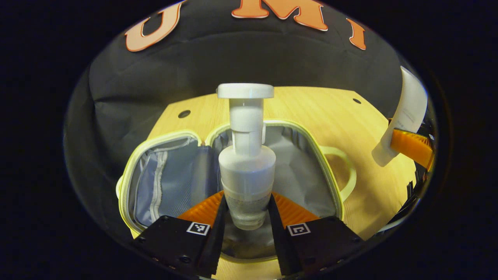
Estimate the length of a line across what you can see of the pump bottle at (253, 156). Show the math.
Actual size ≈ 4.6 cm
Edges: (218, 157), (275, 156)
Size in pixels = sqrt((275 - 218)^2 + (157 - 156)^2) = 57 px
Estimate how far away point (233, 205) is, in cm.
11.1
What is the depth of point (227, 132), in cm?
30.3
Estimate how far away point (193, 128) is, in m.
0.43
